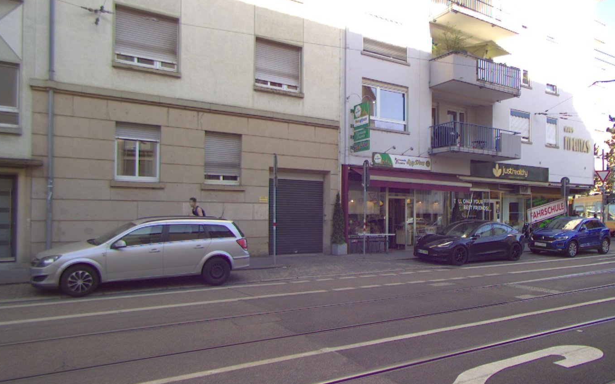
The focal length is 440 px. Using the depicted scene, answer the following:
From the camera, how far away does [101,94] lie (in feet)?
43.2

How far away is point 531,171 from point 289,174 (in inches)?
530

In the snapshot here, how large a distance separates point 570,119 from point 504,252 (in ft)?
42.6

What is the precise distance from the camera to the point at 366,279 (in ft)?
33.5

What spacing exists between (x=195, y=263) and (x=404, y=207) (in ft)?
35.8

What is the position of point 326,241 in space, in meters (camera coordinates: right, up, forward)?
(0.72, -1.77, 16.40)

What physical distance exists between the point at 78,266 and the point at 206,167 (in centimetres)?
588

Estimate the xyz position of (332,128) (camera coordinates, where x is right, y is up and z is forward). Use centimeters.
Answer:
(96, 225, 1661)

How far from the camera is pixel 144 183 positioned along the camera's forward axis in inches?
534

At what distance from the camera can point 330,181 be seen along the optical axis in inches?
649

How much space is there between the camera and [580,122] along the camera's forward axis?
2424 centimetres

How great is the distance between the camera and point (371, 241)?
1780cm

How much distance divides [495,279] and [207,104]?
986 centimetres

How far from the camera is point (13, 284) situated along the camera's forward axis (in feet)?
32.7

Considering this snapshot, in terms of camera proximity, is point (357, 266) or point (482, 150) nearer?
point (357, 266)

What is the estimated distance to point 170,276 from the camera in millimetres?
11088

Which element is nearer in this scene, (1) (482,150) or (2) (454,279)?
(2) (454,279)

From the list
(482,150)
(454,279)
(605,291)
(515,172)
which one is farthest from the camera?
(515,172)

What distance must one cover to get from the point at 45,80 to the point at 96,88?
3.78ft

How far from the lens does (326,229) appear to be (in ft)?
53.8

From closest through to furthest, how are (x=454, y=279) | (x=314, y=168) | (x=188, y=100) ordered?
(x=454, y=279) < (x=188, y=100) < (x=314, y=168)

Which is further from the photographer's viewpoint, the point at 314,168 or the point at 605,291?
the point at 314,168

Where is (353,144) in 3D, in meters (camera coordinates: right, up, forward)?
(1.75, 1.74, 16.76)
